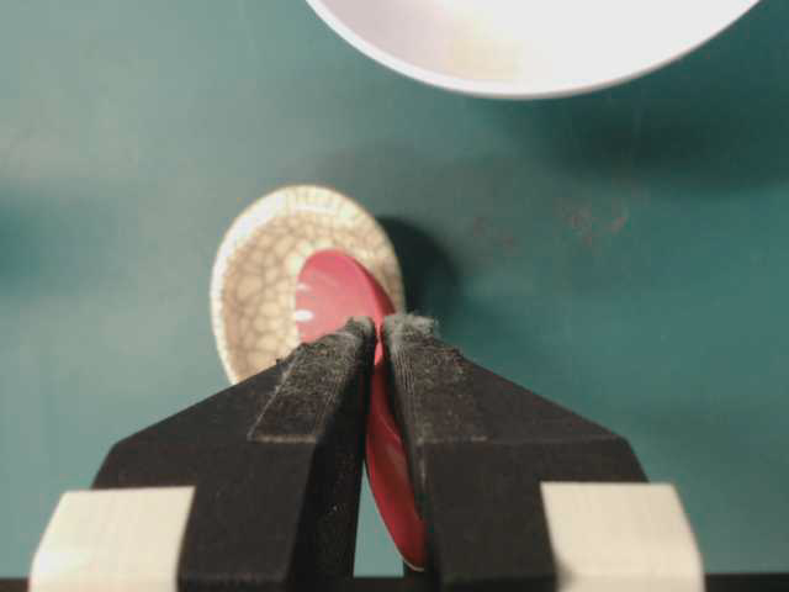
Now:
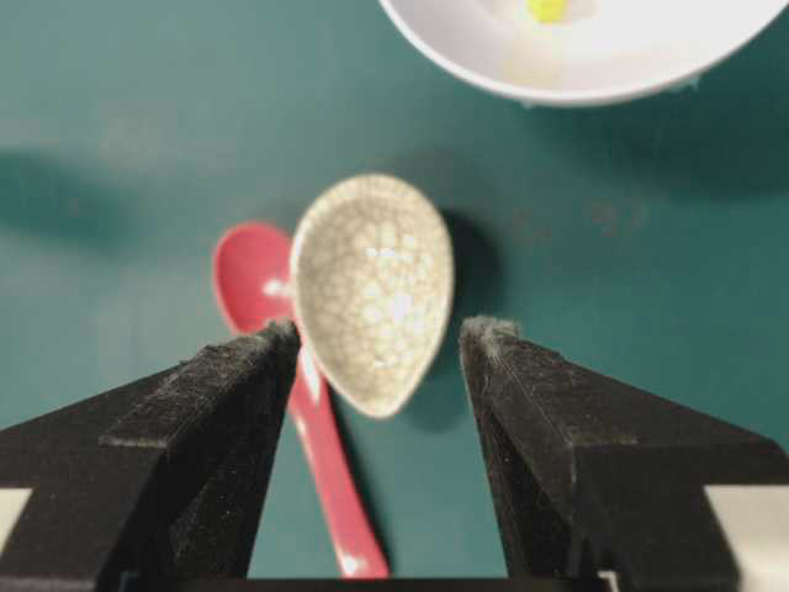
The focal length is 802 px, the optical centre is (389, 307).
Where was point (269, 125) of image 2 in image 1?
[185, 126]
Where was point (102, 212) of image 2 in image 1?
[0, 236]
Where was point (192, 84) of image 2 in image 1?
[95, 81]
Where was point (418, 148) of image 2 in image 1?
[358, 148]
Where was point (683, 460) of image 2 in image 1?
on the gripper
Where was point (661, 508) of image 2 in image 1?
on the gripper
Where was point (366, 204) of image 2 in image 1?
[296, 220]
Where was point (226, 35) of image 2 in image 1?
[131, 21]
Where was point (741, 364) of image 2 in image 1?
[744, 392]
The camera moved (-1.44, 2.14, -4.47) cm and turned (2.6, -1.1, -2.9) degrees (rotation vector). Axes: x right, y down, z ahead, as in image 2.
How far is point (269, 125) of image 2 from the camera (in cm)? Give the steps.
Same point in image 1: (185, 126)
Lens distortion: small
Without the rotation = (185, 126) rotated by (-2.6, 1.1, 2.9) degrees = (211, 155)
Shift in x = 211 - 269 = -58 px
Pixels from centre = 211 - 389 = -178 px
Depth = (focal length * move right - pixels from centre * move ahead) / shift = (802 * (-1.44) - (-178) * (-4.47)) / (-58) = (-1154.88 - 795.66) / (-58) = -1950.54 / (-58) = 33.6 cm
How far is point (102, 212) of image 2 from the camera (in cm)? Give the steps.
Same point in image 1: (0, 236)
Lens distortion: small
Without the rotation = (0, 236) rotated by (-2.6, 1.1, 2.9) degrees = (23, 254)
Shift in x = 23 - 102 = -79 px
Pixels from centre = 23 - 389 = -366 px
Depth = (focal length * move right - pixels from centre * move ahead) / shift = (802 * (-1.44) - (-366) * (-4.47)) / (-79) = (-1154.88 - 1636.02) / (-79) = -2790.9 / (-79) = 35.3 cm
